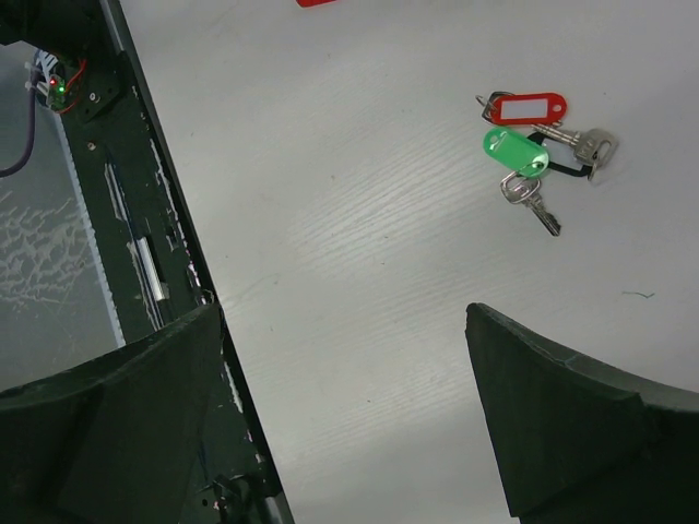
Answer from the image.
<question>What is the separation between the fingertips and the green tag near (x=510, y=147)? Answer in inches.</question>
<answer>From the fingertips, the distance to the green tag near (x=510, y=147) comes to 8.2 inches.</answer>
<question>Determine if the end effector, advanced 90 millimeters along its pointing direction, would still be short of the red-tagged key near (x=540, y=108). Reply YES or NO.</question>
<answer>YES</answer>
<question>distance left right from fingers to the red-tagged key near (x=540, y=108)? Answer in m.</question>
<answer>For the fingers to line up with the red-tagged key near (x=540, y=108), the hand should shift 0.133 meters right.</answer>
